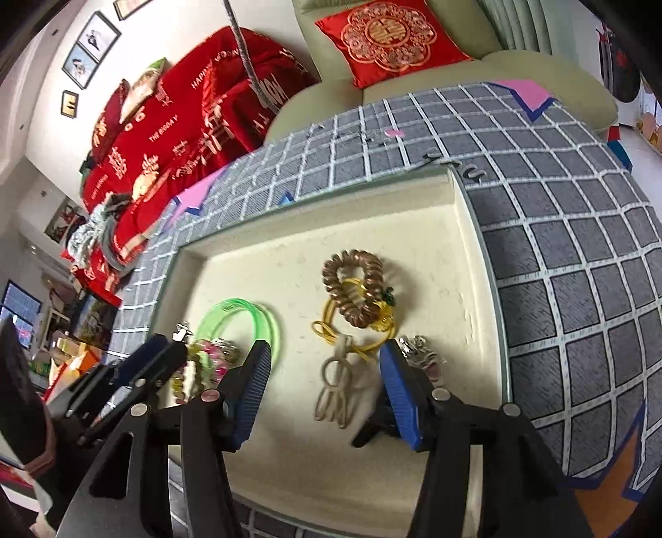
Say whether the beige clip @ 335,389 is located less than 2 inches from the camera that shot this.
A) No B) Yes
A
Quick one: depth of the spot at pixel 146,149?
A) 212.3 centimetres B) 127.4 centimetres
B
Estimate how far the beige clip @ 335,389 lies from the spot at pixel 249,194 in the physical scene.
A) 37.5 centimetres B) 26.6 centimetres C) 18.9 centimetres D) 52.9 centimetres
B
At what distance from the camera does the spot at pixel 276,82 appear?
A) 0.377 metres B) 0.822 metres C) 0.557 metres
B
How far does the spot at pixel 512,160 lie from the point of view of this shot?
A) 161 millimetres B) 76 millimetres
A
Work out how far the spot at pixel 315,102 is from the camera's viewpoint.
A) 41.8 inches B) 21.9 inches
B
